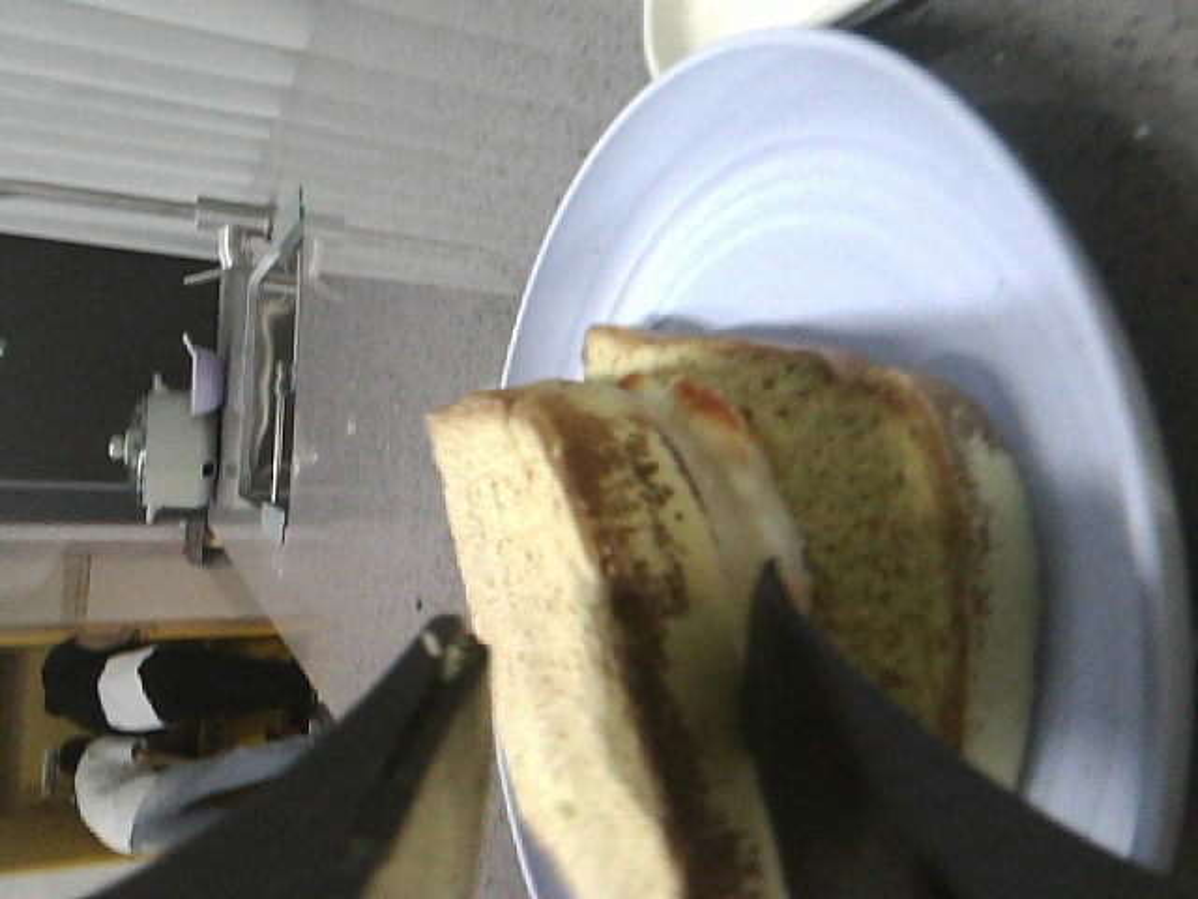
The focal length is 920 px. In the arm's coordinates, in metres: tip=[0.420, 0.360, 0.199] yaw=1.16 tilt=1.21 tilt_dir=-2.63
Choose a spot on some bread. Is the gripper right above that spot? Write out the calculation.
Bread: pixel (895, 476)
Where the gripper would land: (658, 680)
Error right in the image ≈ -0.003 m
Error up in the image ≈ 0.029 m
Image right, in the arm's axes = (cos(yaw), sin(yaw)) = (cos(1.16), sin(1.16)) = (0.399, 0.917)
Image up, in the arm's axes = (-sin(yaw), cos(yaw)) = (-0.917, 0.399)
Move = error right × image right + error up × image up = -0.003 × (0.399, 0.917) + 0.029 × (-0.917, 0.399) = (-0.028, 0.009) m
Target = tip + move = (0.420, 0.360) + (-0.028, 0.009) = (0.392, 0.369) m
Distance to move = √((-0.028)² + 0.009²) = 0.029 m
Lined up (within 0.02 m)? 0.029 ≥ 0.02, so no
